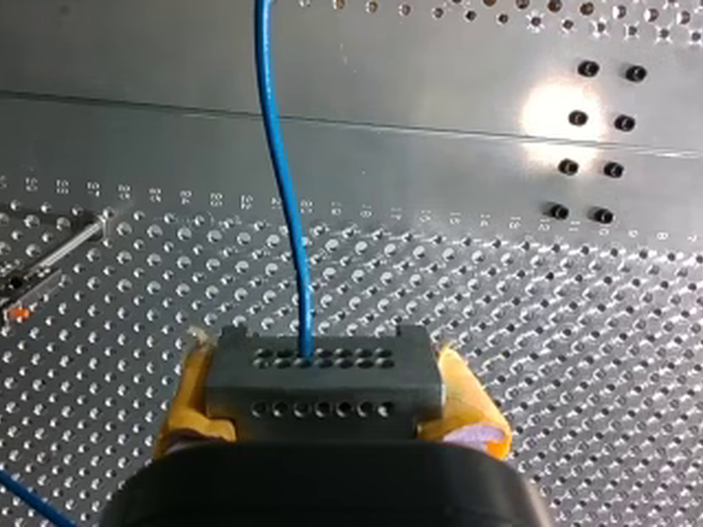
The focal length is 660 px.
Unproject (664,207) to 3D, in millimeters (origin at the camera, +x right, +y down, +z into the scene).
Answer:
(207, -37, 455)

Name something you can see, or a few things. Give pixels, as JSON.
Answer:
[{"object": "grey connector", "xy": [324, 380]}]

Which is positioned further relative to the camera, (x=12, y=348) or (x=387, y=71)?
(x=12, y=348)

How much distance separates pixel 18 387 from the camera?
0.462 meters

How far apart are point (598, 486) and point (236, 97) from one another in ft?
1.288

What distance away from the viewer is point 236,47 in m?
0.407

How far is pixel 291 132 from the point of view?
0.424 metres

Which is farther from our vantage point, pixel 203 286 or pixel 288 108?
pixel 203 286

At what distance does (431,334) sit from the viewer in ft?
1.546

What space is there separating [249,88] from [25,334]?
232 mm

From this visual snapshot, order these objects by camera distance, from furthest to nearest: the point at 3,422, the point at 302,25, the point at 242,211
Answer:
the point at 3,422
the point at 242,211
the point at 302,25

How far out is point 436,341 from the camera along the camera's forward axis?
0.474 metres

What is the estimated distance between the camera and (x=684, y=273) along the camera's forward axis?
47.0 centimetres

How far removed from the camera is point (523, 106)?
0.429m

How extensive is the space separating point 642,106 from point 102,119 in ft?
1.121

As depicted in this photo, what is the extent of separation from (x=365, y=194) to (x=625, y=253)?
18.2 cm

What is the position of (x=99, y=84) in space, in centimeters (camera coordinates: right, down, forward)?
(-15.6, -11.1, 40.8)

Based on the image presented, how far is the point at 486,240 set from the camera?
1.489ft
